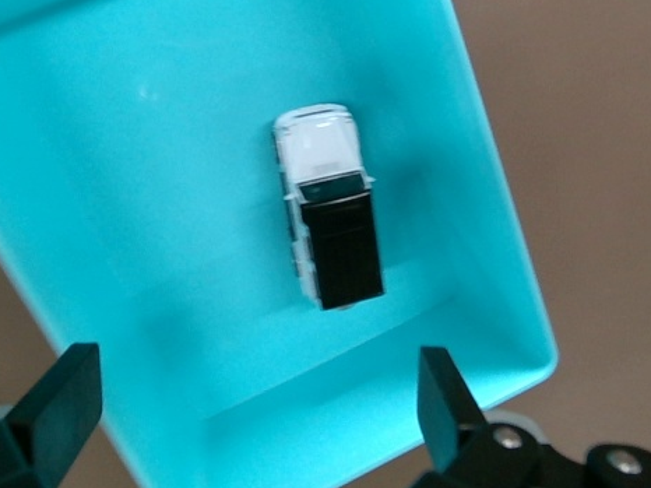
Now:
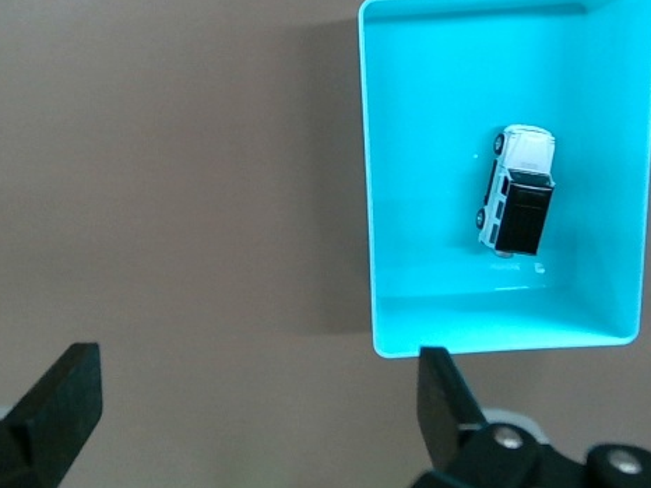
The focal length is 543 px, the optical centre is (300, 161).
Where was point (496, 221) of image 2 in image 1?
[310, 267]
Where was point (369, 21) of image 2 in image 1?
out of view
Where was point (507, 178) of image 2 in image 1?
[300, 200]
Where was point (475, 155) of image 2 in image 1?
[252, 175]
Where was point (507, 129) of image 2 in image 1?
[277, 123]
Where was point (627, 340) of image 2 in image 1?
[548, 371]
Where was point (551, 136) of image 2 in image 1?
[343, 111]
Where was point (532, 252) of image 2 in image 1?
[378, 290]
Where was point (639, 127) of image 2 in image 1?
[451, 62]
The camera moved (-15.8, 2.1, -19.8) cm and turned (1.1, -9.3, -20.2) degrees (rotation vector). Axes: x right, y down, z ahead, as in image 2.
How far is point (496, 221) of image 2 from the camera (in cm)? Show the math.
Same point in image 1: (310, 267)
Lens distortion: small
Corrected for the turn = (310, 267) rotated by (-1.1, 9.3, 20.2) degrees = (358, 291)
Parallax in x = 358 − 496 = -138 px
Pixels from centre = 358 − 300 = 58 px
Depth = (focal length × move right − pixels from centre × move ahead) / parallax = (543 × (-15.8) − 58 × (-19.8)) / (-138) = (-8579.4 − (-1148.4)) / (-138) = -7431 / (-138) = 53.8 cm
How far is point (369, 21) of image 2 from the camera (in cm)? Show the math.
Same point in image 1: out of view, so can't triangulate
Depth by eye ≈ 53.2 cm
